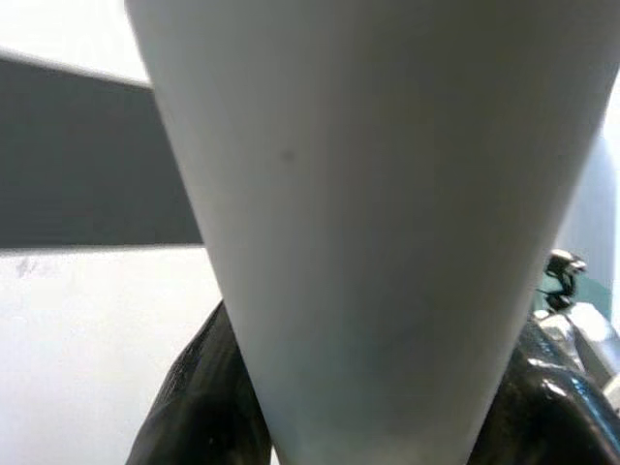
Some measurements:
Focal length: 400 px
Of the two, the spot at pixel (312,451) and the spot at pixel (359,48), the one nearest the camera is the spot at pixel (359,48).
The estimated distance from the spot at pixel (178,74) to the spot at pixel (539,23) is 3.6 centimetres.
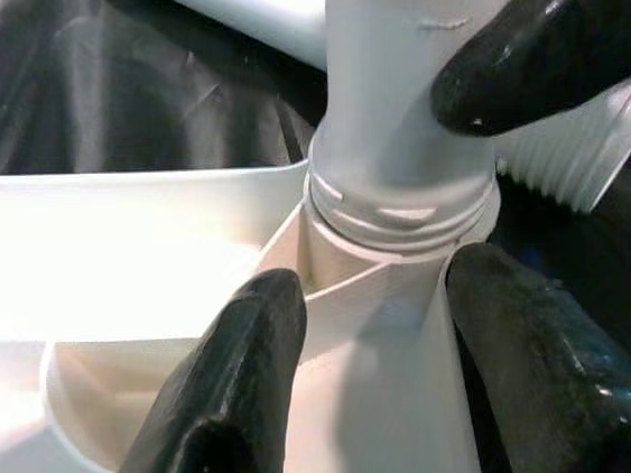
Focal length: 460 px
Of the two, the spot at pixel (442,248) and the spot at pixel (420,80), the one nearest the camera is the spot at pixel (420,80).
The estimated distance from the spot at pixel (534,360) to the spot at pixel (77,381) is 13.2 centimetres.
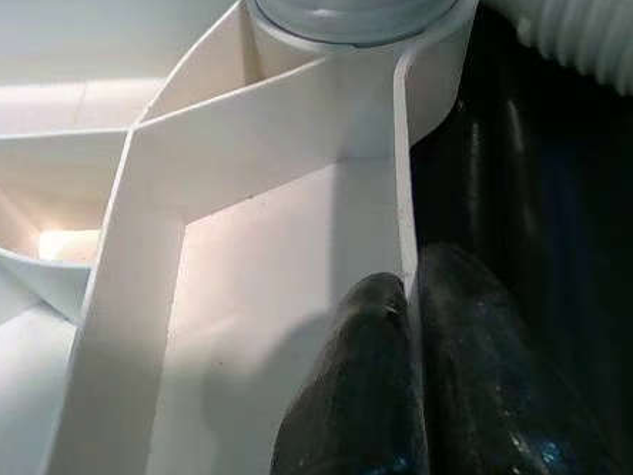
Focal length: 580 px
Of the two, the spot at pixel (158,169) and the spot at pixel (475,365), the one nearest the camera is the spot at pixel (475,365).
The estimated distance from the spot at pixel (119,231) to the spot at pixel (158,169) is 2.1 centimetres.
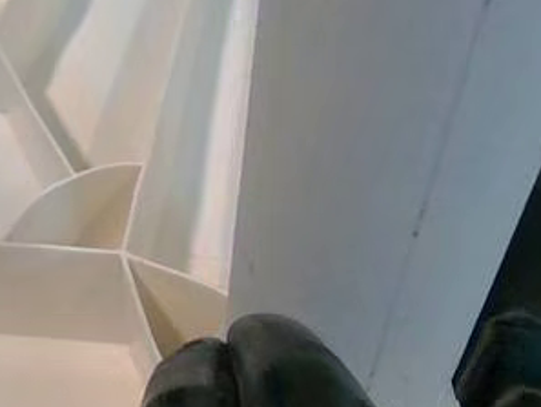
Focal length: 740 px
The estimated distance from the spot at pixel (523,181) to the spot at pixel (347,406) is 6.0 centimetres.
